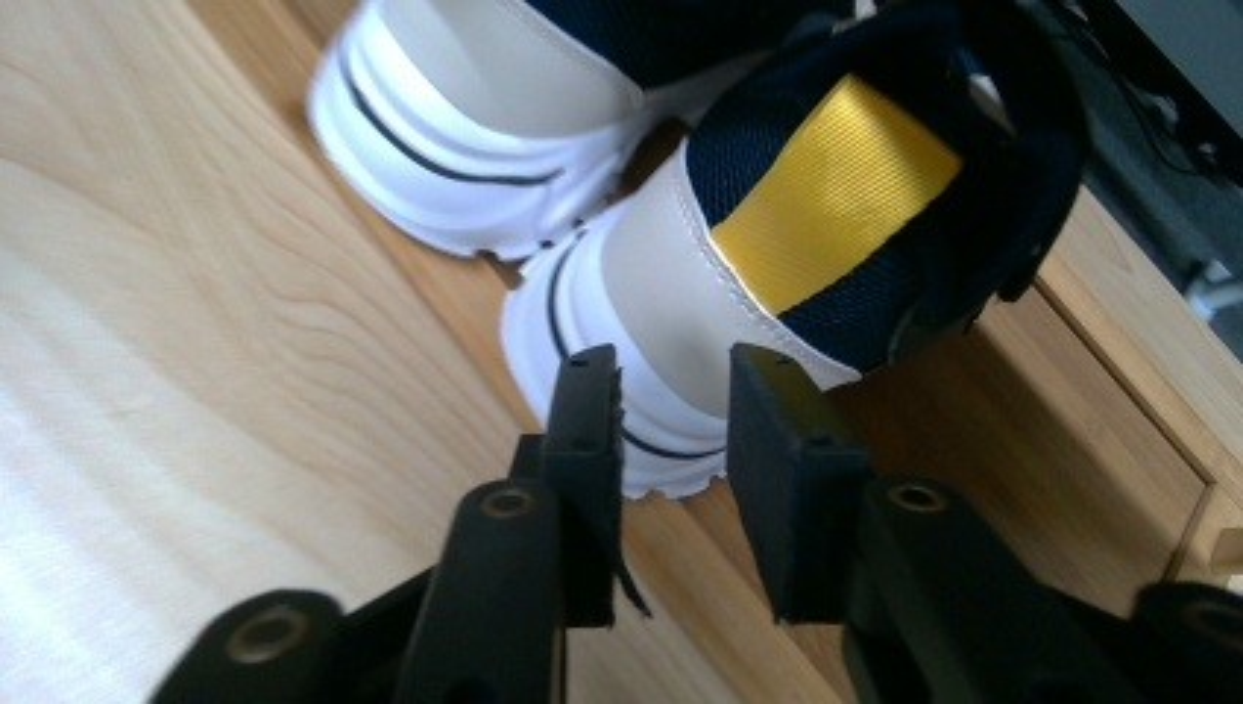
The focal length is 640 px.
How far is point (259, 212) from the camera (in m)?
0.176
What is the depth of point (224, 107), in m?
0.182
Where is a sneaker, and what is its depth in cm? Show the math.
Pixel: (763, 250)
Endpoints: (715, 103), (875, 367)
Span in the image = sqrt((875 - 715)**2 + (367 - 103)**2) = 309 px
True span ~ 6.3 cm
Distance = focal length * true span / span in the image = 640 * 6.3 / 309 = 13.0 cm
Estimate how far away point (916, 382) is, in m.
0.230
